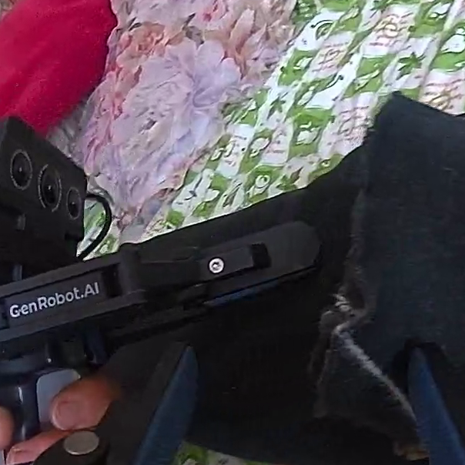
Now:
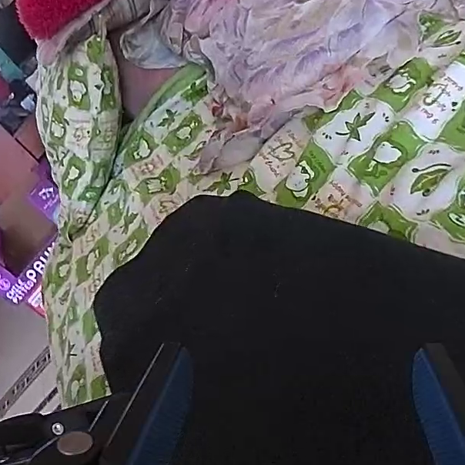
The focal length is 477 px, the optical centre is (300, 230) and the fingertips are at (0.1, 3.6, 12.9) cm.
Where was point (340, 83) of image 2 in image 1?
[184, 170]
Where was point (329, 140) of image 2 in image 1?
[181, 204]
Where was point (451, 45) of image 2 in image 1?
[240, 116]
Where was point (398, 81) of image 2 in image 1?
[214, 153]
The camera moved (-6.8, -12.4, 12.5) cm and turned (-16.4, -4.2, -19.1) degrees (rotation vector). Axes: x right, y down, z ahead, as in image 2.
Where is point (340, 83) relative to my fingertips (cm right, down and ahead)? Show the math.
In image 1: (184, 170)
Lens distortion: small
Without the rotation = (184, 170) rotated by (16.4, 4.2, 19.1) degrees = (263, -7)
Parallax in y = -7 - 83 = -90 px
Pixels from centre = -7 - 230 = -237 px
Depth = (focal length * move down - pixels from centre * move ahead) / parallax = (477 * (-12.4) - (-237) * 12.5) / (-90) = (-5914.8 - (-2962.5)) / (-90) = -2952.3 / (-90) = 32.8 cm
Right of the camera ~ 2.9 cm
Down from the camera ~ -10.5 cm
Offset = (right, down, depth) - fingertips = (2.9, -10.5, 32.8) - (0.1, 3.6, 12.9) = (2.8, -14.1, 19.9) cm
Would the fingertips close on that exact spot? no
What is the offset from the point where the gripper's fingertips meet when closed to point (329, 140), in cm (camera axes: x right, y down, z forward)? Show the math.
In image 1: (181, 204)
Lens distortion: small
Without the rotation = (181, 204) rotated by (16.4, 4.2, 19.1) degrees = (249, 30)
Parallax in y = 30 - 140 = -110 px
Pixels from centre = 30 - 230 = -200 px
Depth = (focal length * move down - pixels from centre * move ahead) / parallax = (477 * (-12.4) - (-200) * 12.5) / (-110) = (-5914.8 - (-2500)) / (-110) = -3414.8 / (-110) = 31.0 cm
Right of the camera = (x - centre x) * depth / focal length = (329 - 300) * 31.0 / 477 = 1.9 cm
Down from the camera = (y - centre y) * depth / focal length = (140 - 230) * 31.0 / 477 = -5.8 cm
Offset = (right, down, depth) - fingertips = (1.9, -5.8, 31.0) - (0.1, 3.6, 12.9) = (1.8, -9.4, 18.1) cm
Would the fingertips close on that exact spot? no
